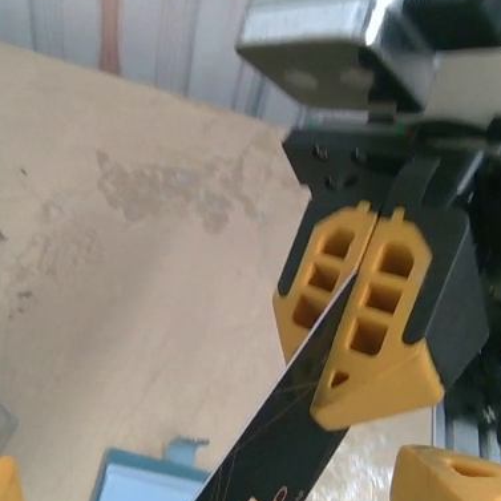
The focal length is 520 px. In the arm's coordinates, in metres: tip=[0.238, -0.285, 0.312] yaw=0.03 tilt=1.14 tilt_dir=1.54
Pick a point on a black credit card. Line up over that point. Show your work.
Black credit card: pixel (275, 477)
Spot straight below the gripper: below the picture
Offset right in the picture ≈ 0.030 m
Offset up in the picture ≈ 0.020 m
Picture right, in the arm's axes = (cos(yaw), sin(yaw)) = (cos(0.03), sin(0.03)) = (1.000, 0.030)
Picture up, in the arm's axes = (-sin(yaw), cos(yaw)) = (-0.030, 1.000)
Move = offset right × picture right + offset up × picture up = 0.030 × (1.000, 0.030) + 0.020 × (-0.030, 1.000) = (0.029, 0.021) m
Target = tip + move = (0.238, -0.285) + (0.029, 0.021) = (0.267, -0.264) m
Length of the move = √(0.029² + 0.021²) = 0.036 m
Already lined up (within 0.02 m)? 0.036 ≥ 0.02, so no
